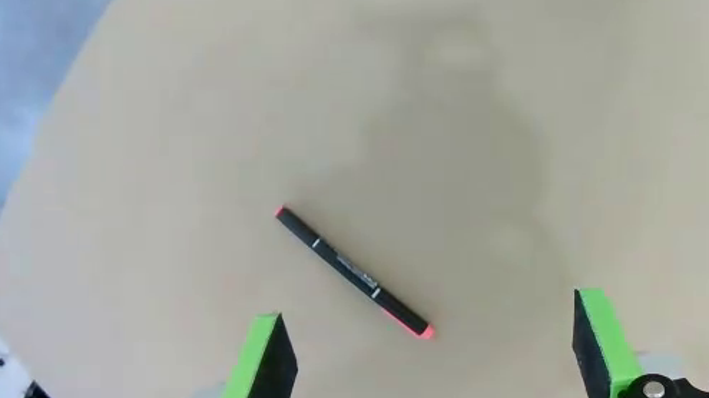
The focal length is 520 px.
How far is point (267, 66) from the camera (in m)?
0.335
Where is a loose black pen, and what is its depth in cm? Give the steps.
Location: (353, 274)
Opposite edges: (276, 211), (430, 336)
Size in the image = √((430 - 276)² + (336 - 211)²) = 198 px
Physical size ≈ 13.6 cm
Distance from the camera = focal length · physical size / size in the image = 520 · 13.6 / 198 = 35.7 cm
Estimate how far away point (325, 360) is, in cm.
36.4
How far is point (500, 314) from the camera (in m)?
0.352
